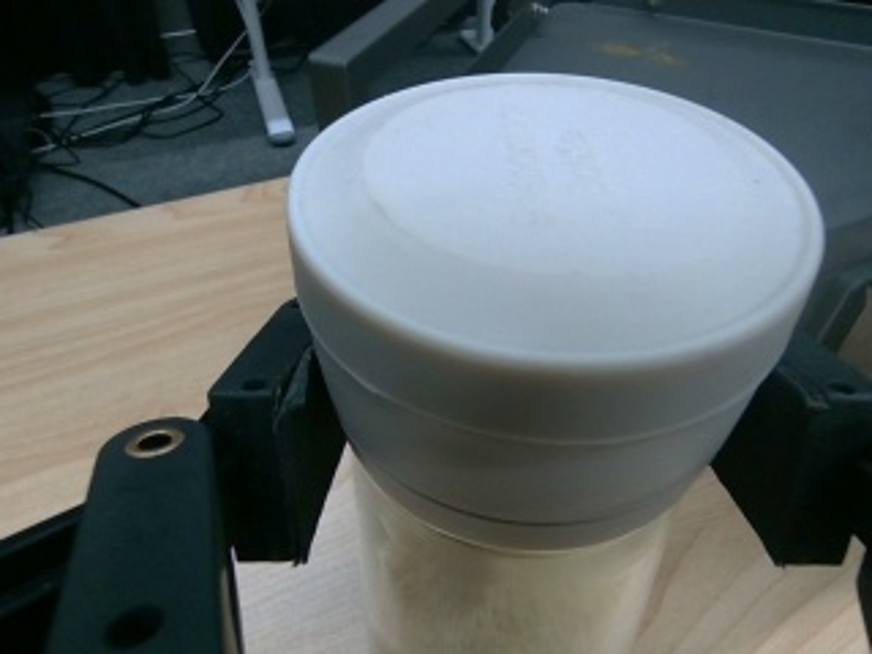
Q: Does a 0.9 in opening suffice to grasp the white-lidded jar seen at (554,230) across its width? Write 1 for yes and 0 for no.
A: 0
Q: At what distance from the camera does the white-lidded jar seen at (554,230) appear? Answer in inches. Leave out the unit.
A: 2.6
